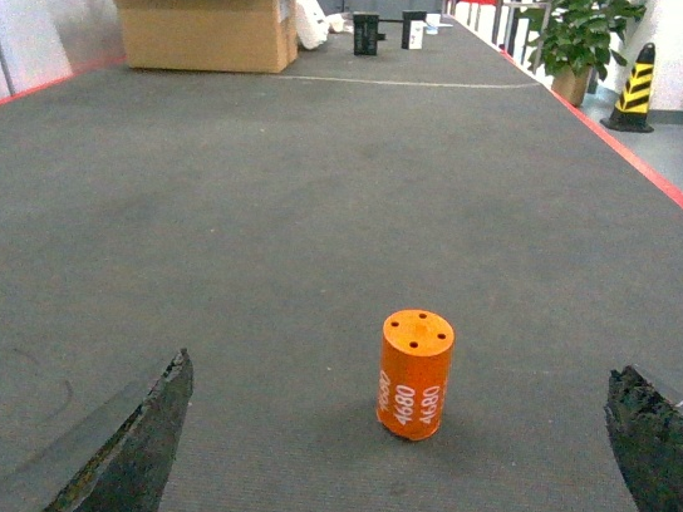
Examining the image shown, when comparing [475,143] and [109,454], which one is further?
[475,143]

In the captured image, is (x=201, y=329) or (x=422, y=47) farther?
(x=422, y=47)

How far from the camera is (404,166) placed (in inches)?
31.99

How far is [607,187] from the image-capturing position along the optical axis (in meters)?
0.76

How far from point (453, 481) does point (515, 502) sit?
3.8 centimetres

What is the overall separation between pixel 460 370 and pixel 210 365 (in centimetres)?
20.1

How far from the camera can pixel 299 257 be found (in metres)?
0.55

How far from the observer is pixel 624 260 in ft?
1.86

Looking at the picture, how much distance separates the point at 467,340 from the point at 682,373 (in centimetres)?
17.3

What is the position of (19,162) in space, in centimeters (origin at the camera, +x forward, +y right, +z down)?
(78.8, -52.1, -15.1)

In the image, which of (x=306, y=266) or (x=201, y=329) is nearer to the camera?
(x=201, y=329)

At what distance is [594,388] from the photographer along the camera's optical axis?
0.39m

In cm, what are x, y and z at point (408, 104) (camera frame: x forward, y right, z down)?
(113.8, 15.4, -34.9)

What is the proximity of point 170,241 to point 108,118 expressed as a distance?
1.890 feet

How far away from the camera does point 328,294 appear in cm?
49.0

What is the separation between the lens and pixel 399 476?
0.32 metres

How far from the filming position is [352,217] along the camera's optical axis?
2.099 ft
